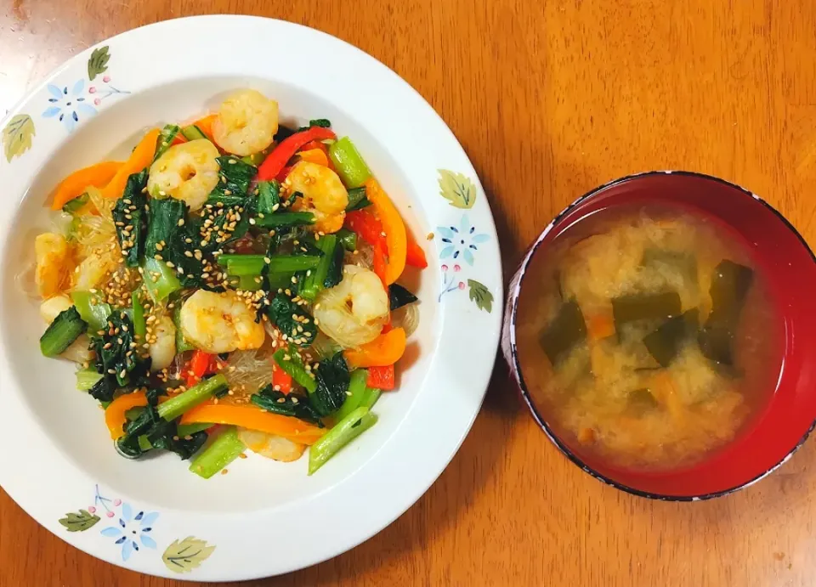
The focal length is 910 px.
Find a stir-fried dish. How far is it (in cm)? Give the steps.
Location: (231, 287)
Edges: (37, 270), (415, 307)
Span in pixels = sqrt((415 - 37)^2 + (307 - 270)^2) = 380 px
Actual span: about 16.3 cm
Distance from the camera = focal length * actual span / span in pixels = 910 * 16.3 / 380 = 39.0 cm
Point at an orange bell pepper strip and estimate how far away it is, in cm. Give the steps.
Location: (254, 421)
Edges: (184, 413), (324, 433)
Span in pixels = sqrt((324 - 184)^2 + (433 - 413)^2) = 141 px
Actual span: about 6.0 cm
Distance from the camera = focal length * actual span / span in pixels = 910 * 6.0 / 141 = 38.7 cm
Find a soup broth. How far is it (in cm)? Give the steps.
Location: (648, 337)
Edges: (552, 245), (745, 429)
Span in pixels = sqrt((745 - 552)^2 + (429 - 245)^2) = 267 px
Actual span: about 9.9 cm
Distance from the camera = focal length * actual span / span in pixels = 910 * 9.9 / 267 = 33.7 cm
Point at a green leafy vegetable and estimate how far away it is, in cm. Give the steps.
Location: (132, 218)
Edges: (129, 266), (134, 173)
Span in pixels = sqrt((134 - 129)^2 + (266 - 173)^2) = 93 px
Actual span: about 4.0 cm
Distance from the camera = focal length * actual span / span in pixels = 910 * 4.0 / 93 = 39.1 cm
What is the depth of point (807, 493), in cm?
40.1
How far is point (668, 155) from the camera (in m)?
0.411
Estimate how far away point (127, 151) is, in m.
0.405
